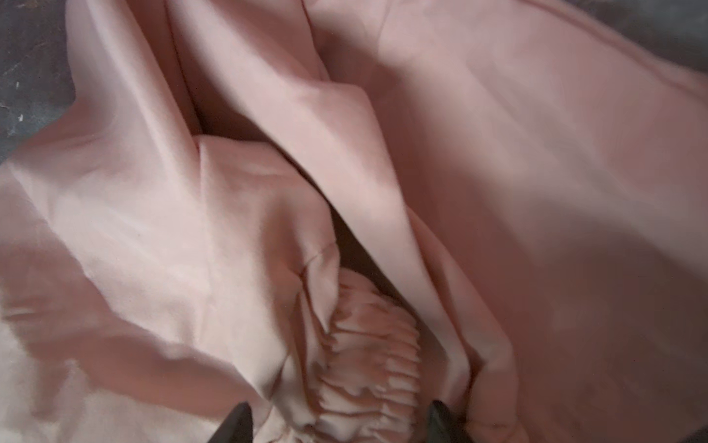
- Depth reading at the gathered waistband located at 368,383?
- about 9.6 cm
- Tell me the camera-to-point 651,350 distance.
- about 10.8 cm
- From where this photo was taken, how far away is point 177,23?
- about 11.0 cm
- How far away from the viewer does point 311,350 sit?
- about 9.5 cm
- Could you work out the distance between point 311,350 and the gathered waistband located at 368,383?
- about 1.9 cm
